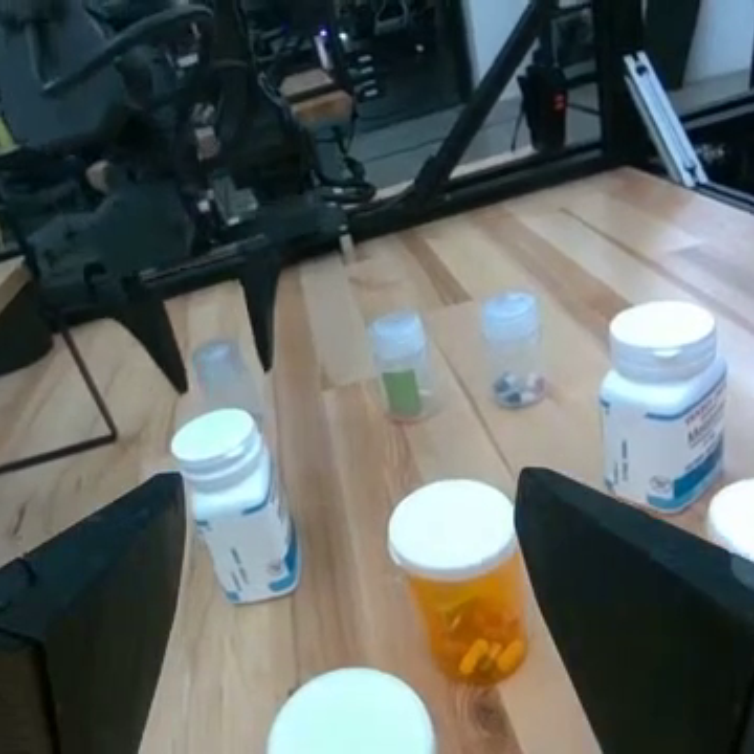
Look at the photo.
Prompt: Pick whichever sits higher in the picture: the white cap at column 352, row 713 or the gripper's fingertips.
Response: the gripper's fingertips

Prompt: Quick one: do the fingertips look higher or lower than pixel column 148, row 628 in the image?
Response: higher

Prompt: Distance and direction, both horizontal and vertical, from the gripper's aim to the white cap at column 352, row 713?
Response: right 0.007 meters; down 0.091 meters

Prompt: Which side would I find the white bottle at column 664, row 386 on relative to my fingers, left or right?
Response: right

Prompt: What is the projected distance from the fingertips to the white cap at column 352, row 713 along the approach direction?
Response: about 0.045 meters

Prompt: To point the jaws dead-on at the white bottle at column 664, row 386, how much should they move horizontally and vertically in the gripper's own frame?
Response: right 0.141 meters; down 0.038 meters

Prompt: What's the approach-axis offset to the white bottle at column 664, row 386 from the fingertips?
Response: about 0.158 meters

